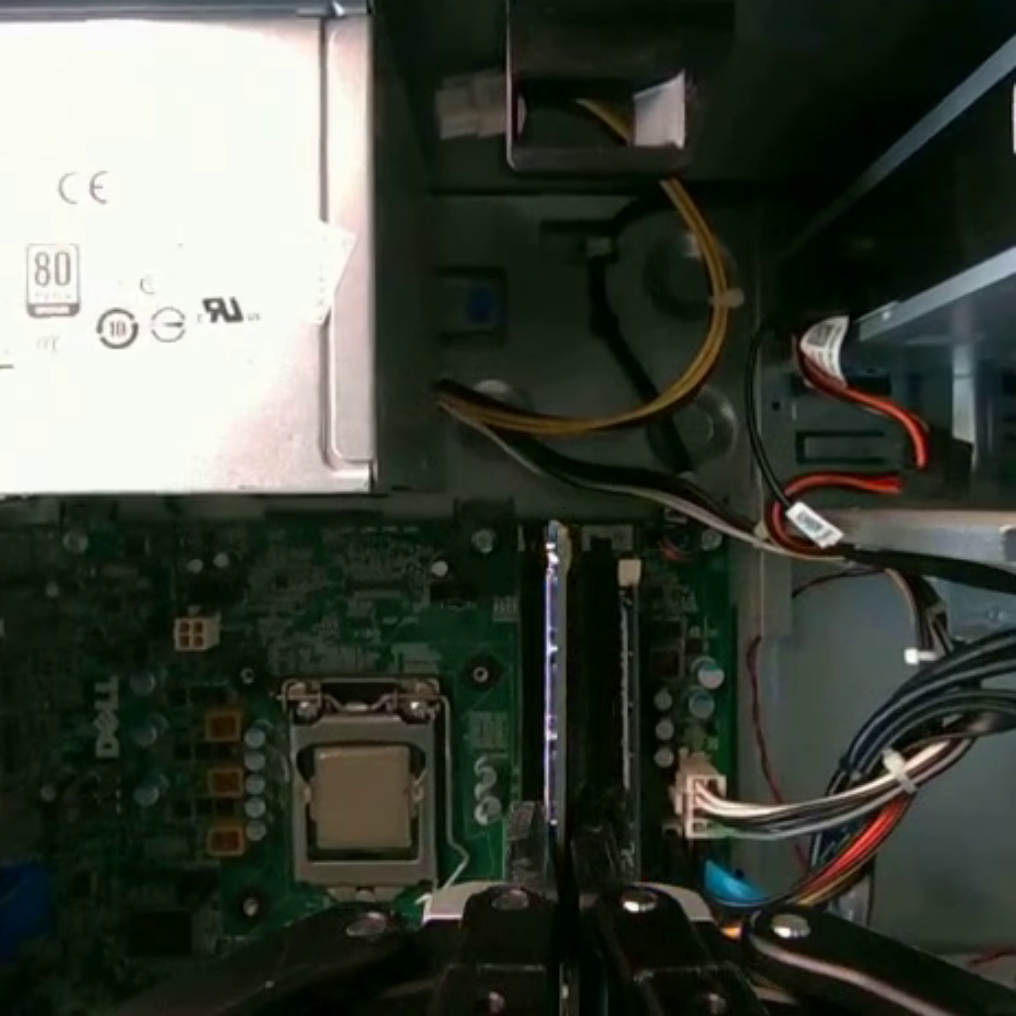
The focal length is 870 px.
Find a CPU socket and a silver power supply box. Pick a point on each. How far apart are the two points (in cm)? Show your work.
CPU socket: pixel (356, 797), depth ≈ 27.3 cm
Silver power supply box: pixel (71, 251), depth ≈ 13.7 cm
Gap in the image plane ≈ 13.5 cm
Depth gap = 27.3 - 13.7 = 13.6 cm
Straight-line distance = sqrt(gap in the image plane^2 + depth gap^2) = sqrt(13.5^2 + 13.6^2) = 19.2 cm
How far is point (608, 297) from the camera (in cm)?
28.9
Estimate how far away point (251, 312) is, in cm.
13.7
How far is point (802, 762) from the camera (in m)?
0.294
